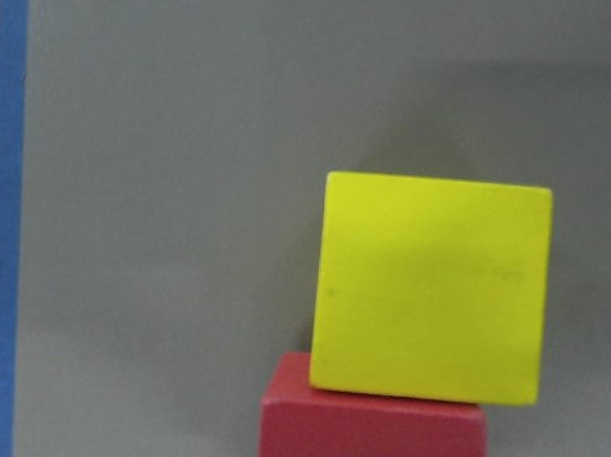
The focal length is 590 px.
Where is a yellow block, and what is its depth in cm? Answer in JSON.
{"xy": [434, 263], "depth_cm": 13.6}
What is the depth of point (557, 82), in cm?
18.4
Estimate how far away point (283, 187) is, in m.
0.187
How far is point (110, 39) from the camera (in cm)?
19.2
